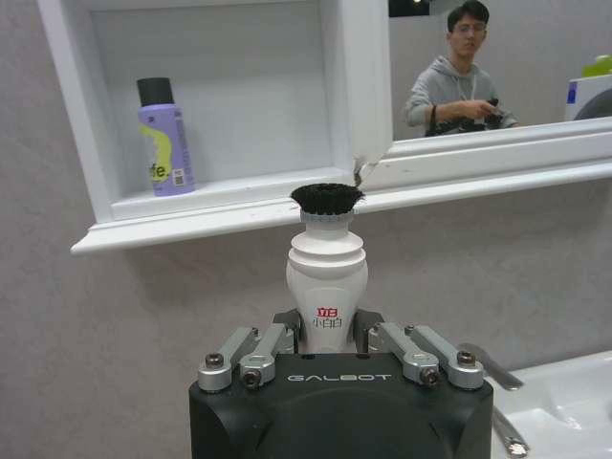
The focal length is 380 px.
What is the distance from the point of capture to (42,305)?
1.510 feet

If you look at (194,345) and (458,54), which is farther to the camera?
(194,345)

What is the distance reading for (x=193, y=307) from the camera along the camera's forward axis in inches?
19.30

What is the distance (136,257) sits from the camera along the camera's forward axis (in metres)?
0.461

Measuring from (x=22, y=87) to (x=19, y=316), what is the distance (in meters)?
0.273

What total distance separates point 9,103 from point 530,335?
2.543 ft

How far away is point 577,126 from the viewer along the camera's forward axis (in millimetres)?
437

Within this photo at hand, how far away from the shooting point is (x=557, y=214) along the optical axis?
1.828 ft

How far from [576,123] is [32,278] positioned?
672 millimetres

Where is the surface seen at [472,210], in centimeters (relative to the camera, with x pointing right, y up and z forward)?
(23.1, 3.3, 52.6)

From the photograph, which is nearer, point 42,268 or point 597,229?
point 42,268

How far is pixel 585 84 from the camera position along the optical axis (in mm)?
461

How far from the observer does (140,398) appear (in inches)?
20.46

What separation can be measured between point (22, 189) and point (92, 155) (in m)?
0.160

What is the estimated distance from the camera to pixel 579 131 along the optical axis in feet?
1.431

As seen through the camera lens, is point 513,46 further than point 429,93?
Yes

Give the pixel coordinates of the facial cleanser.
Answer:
(326, 273)

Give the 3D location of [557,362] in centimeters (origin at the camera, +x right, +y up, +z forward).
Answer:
(41.6, -21.4, 62.2)

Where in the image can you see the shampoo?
(164, 140)
